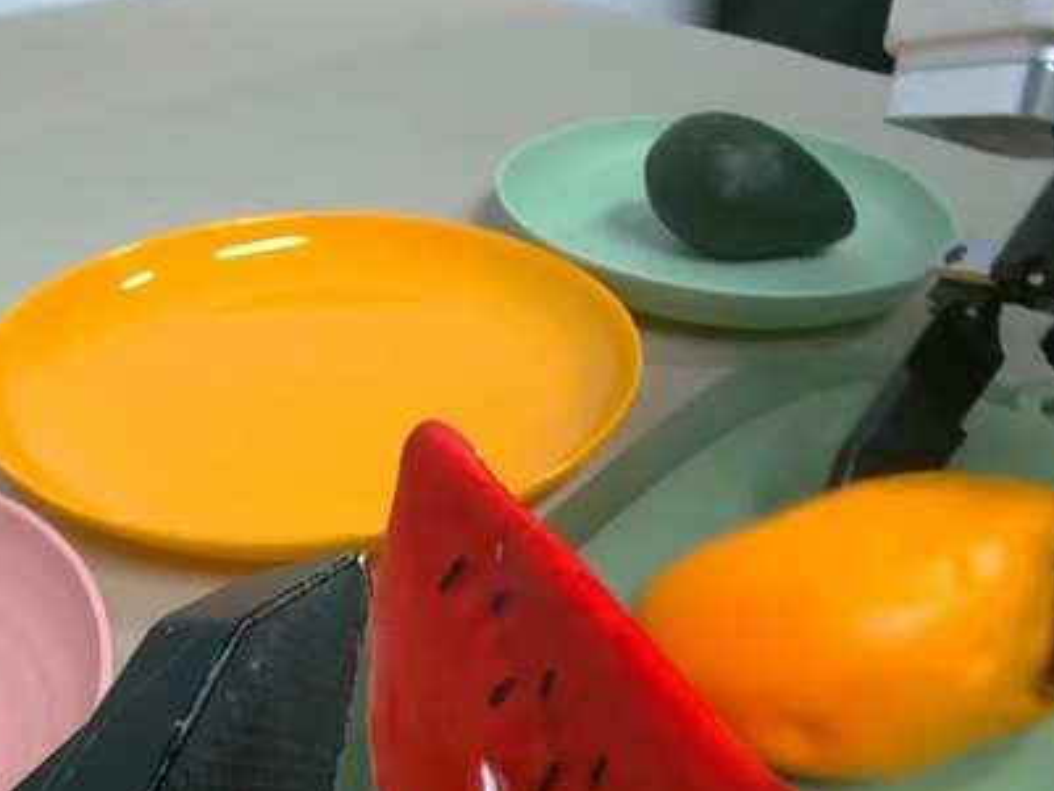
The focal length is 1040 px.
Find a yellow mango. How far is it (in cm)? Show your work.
Pixel: (873, 634)
Endpoints: (843, 490), (945, 755)
Size in pixels = √((945 - 843)² + (755 - 490)²) = 284 px
True size ≈ 5.8 cm
Depth = focal length × true size / size in pixels = 1040 × 5.8 / 284 = 21.2 cm
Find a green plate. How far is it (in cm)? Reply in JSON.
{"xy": [569, 187], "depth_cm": 46.1}
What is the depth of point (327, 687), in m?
0.090
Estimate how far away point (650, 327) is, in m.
0.373
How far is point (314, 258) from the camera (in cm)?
38.5
